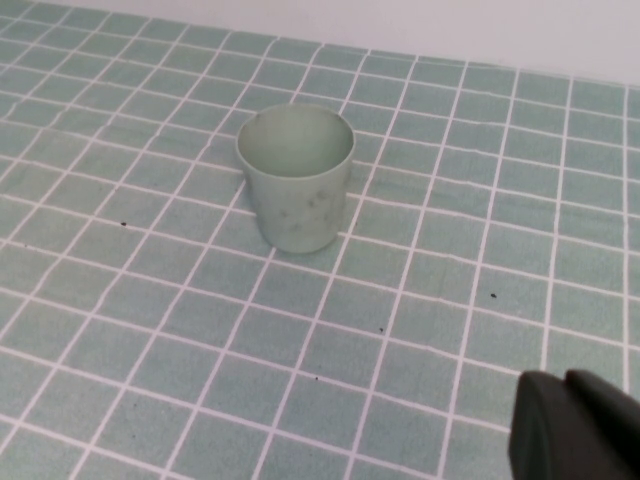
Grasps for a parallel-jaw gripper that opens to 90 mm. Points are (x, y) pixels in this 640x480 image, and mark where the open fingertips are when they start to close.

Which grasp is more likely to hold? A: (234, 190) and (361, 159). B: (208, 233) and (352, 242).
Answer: A

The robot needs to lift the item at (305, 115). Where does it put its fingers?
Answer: [[231, 175], [364, 167]]

